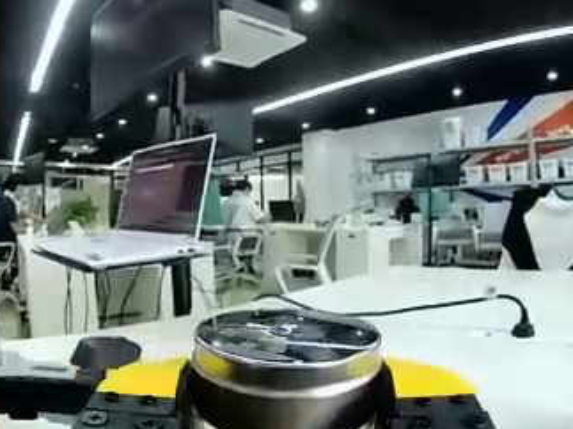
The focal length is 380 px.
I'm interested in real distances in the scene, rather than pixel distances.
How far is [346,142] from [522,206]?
15.454 ft

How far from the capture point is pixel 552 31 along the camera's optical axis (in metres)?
2.580

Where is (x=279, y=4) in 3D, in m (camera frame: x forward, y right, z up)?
(3.197, -0.068, 2.017)

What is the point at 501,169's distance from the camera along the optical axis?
4393 millimetres

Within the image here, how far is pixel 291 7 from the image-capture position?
3.261 metres

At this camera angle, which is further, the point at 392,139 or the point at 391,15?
the point at 392,139

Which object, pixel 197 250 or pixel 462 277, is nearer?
pixel 197 250

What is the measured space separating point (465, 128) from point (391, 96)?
1.253 metres

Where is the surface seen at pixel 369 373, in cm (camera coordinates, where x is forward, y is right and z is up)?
(9.1, 2.2, -4.2)

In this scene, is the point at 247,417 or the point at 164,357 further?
the point at 164,357

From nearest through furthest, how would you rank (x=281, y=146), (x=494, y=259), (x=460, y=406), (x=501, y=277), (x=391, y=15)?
(x=460, y=406), (x=501, y=277), (x=391, y=15), (x=494, y=259), (x=281, y=146)

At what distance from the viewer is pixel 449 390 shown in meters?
0.082

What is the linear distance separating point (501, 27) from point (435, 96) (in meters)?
1.934

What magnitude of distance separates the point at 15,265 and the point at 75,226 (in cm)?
99.1

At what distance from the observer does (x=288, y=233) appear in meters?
4.211

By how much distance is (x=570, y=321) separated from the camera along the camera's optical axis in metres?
0.458

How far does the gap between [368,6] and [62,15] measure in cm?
279.2

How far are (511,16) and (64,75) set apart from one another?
211.64 inches

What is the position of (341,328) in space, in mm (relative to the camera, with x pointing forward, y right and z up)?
(107, 16, -34)

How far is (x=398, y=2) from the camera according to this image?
3.096m

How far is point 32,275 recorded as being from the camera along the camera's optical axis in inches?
63.73

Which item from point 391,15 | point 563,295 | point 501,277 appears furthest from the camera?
point 391,15

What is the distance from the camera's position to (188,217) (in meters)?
0.767
